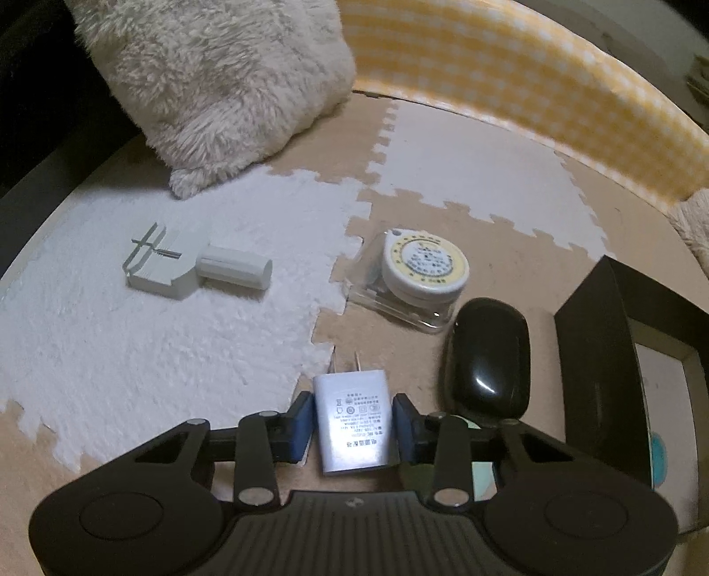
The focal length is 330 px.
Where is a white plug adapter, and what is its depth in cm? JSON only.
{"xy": [353, 420], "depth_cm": 13.8}
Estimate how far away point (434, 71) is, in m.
0.391
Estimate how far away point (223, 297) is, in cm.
19.8
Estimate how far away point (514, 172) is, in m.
0.347
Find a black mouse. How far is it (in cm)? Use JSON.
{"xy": [487, 356], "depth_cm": 16.3}
